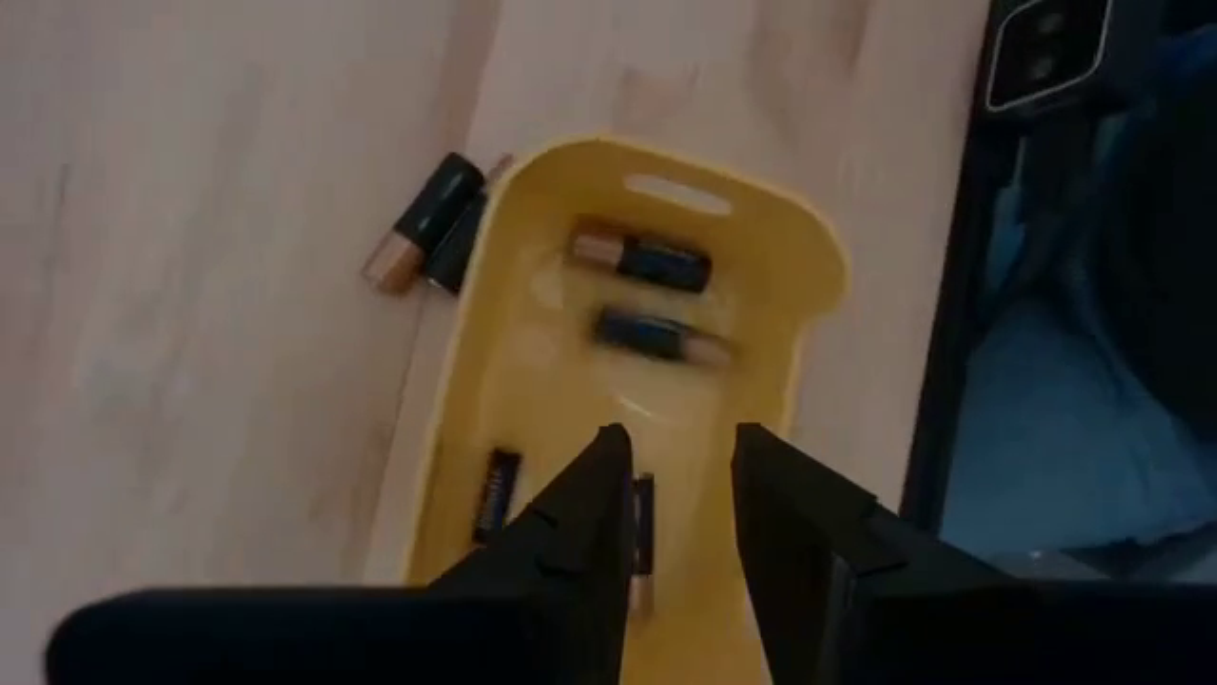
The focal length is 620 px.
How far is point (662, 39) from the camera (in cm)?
22.6
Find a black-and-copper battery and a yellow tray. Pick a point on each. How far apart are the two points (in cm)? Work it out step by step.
Black-and-copper battery: at (453, 183), depth: about 19.5 cm
Yellow tray: at (539, 387), depth: about 21.1 cm
Difference across the image: about 7.0 cm
Depth difference = 21.1 - 19.5 = 1.6 cm
Total distance = sqrt(difference across the image^2 + depth difference^2) = sqrt(7.0^2 + 1.6^2) = 7.2 cm
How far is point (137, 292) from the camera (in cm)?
18.2
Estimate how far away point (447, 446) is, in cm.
19.0
